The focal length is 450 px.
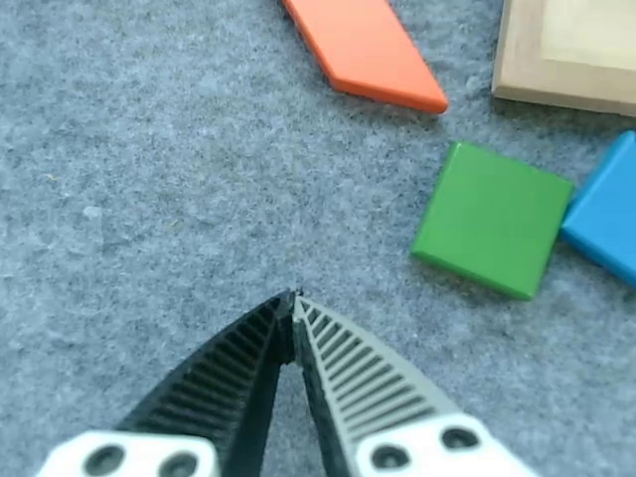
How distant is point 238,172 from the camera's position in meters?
0.141

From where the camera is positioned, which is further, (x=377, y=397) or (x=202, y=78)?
(x=202, y=78)

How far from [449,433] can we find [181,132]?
115 mm

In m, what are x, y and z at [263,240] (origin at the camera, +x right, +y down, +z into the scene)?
(-0.017, 0.001, 0.138)

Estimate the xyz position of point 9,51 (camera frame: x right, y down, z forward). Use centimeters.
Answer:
(-10.4, -6.3, 15.1)

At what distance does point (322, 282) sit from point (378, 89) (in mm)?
59

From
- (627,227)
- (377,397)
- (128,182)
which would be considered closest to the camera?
(377,397)

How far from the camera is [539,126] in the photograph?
0.135 metres

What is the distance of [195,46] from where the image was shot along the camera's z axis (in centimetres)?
14.5

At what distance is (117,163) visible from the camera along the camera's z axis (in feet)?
0.472

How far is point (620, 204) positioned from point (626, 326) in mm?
35

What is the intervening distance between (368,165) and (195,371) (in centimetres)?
7.8

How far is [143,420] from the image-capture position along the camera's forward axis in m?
0.083

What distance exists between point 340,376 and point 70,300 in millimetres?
95

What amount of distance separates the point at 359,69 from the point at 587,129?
70 mm

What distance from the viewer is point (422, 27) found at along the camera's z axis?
0.140 m

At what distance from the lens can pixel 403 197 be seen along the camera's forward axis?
0.446 feet

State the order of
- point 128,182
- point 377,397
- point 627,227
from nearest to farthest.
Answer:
point 377,397 → point 627,227 → point 128,182

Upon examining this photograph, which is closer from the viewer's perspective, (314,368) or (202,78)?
(314,368)

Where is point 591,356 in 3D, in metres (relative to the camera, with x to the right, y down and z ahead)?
(0.078, 0.033, 0.128)

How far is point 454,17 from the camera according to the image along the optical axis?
13.9cm

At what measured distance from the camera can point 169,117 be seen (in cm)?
14.4

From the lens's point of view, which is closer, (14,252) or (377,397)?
(377,397)
